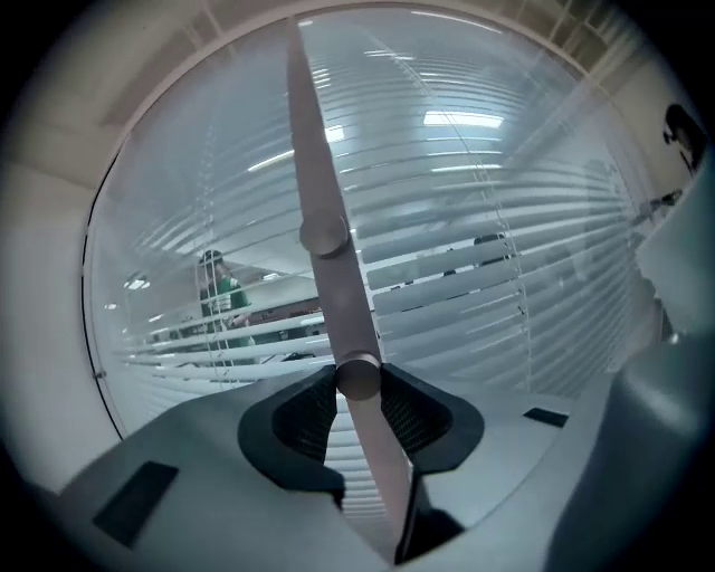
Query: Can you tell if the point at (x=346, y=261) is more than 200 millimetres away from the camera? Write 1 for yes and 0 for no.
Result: 0
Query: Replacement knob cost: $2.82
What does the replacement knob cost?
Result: $2.82
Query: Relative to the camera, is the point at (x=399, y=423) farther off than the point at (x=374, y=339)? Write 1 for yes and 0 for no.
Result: 0
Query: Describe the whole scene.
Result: A gripper with dark, textured fingers is at a long, narrow bar that has round knobs on it. Behind the bar is glass with white horizontal blinds and reflected ceiling lights. A person in a green top can be seen on the left, and the corners of the image are dark from the fisheye lens.
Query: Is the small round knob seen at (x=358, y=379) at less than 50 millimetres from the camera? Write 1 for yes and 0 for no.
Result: 0
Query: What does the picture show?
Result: A fisheye view of a gripper with black fingers holding a long, flat bar with round knobs in front of a window with blinds.
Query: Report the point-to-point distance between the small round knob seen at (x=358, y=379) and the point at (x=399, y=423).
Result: roughly 36 millimetres
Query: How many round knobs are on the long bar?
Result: There are two round knobs on the bar.
